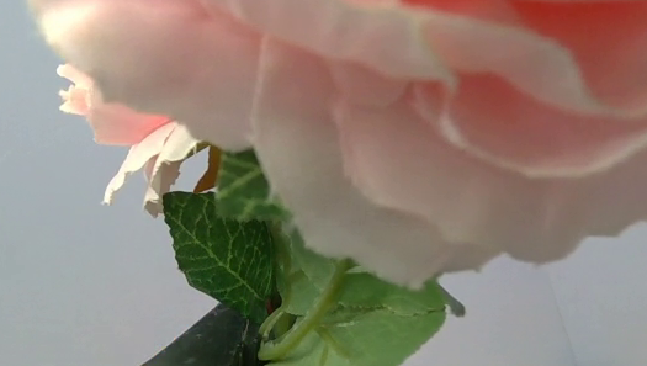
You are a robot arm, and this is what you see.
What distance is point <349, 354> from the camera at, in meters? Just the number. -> 0.09
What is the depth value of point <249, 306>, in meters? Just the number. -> 0.10
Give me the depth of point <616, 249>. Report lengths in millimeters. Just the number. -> 753
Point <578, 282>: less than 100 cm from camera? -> Yep
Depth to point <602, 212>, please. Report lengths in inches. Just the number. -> 2
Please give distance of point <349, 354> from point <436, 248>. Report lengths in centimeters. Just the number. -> 3
